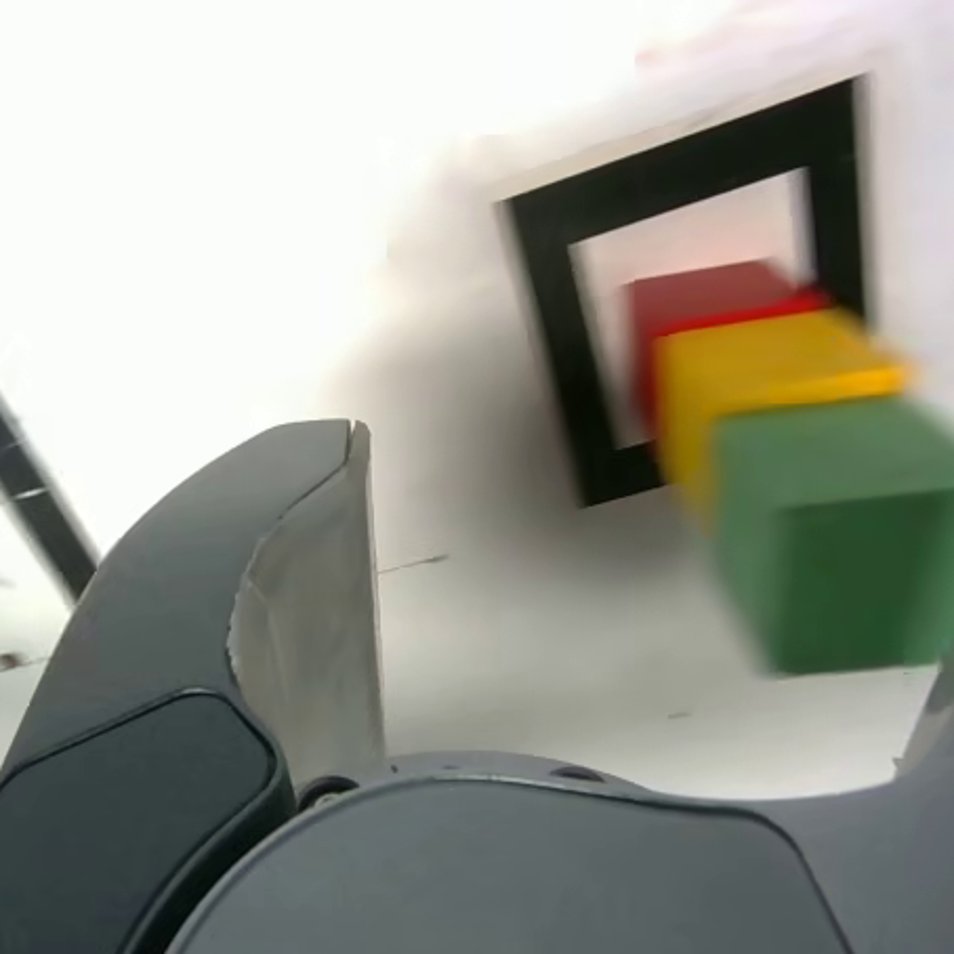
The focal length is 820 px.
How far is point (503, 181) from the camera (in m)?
0.230
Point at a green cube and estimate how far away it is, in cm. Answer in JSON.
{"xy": [858, 520], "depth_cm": 14.6}
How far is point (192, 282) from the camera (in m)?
0.247
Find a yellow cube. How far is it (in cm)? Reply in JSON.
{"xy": [807, 358], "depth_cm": 18.2}
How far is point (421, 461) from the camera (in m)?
0.275
